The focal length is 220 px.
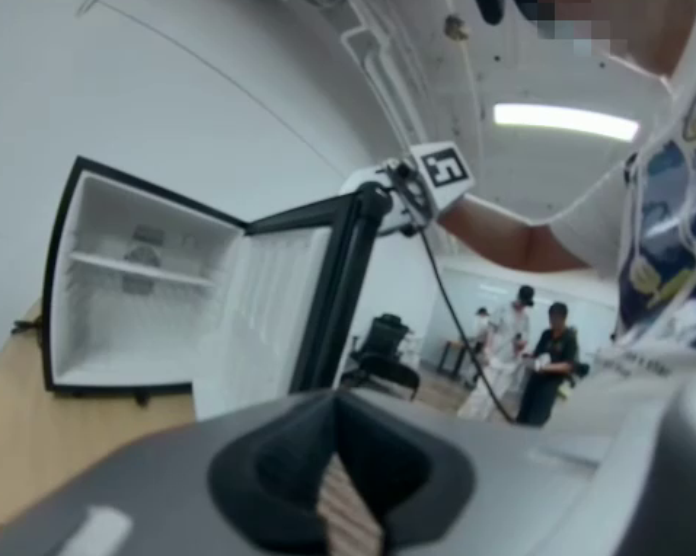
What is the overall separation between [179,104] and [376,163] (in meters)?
2.040

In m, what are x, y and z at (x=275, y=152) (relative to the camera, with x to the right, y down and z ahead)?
(-0.478, -0.861, 1.325)

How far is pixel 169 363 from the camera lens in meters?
0.493

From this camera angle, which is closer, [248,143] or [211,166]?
[211,166]

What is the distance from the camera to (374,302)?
2.953 m

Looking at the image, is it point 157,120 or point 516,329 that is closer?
point 157,120

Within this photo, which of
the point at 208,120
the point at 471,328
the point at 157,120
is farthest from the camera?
the point at 471,328

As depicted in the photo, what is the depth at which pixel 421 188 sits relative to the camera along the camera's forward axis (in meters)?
0.278

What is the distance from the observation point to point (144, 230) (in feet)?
1.494

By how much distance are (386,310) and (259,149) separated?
8.997 feet

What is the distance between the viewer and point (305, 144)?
4.953ft

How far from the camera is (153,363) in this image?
45.5 centimetres

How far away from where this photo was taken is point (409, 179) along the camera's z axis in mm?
278

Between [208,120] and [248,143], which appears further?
[248,143]

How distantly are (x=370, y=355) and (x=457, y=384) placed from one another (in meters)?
3.233

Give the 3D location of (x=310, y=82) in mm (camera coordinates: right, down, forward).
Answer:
(-268, -1561, 1392)

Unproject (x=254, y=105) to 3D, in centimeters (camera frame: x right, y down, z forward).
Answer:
(-57.1, -109.4, 110.1)

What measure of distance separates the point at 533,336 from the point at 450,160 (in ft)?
15.893

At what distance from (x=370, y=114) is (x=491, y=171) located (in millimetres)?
2318

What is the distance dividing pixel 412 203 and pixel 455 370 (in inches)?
203.28

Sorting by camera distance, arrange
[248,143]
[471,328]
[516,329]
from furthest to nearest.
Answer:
1. [471,328]
2. [516,329]
3. [248,143]

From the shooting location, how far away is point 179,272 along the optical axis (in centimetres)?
55.0

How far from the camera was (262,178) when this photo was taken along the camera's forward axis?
129.5 cm
